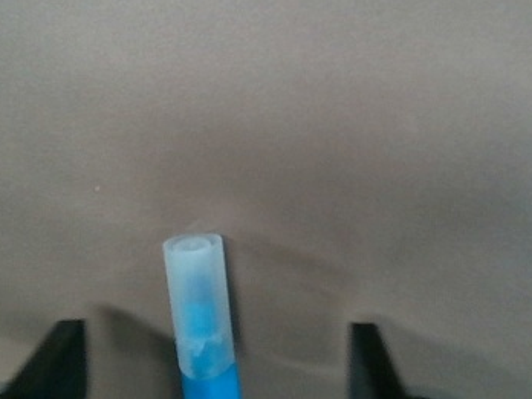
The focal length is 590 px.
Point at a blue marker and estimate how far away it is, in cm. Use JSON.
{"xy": [194, 257], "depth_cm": 15.5}
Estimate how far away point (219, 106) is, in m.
0.15
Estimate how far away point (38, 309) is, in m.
0.17
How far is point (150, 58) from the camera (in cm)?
15.3
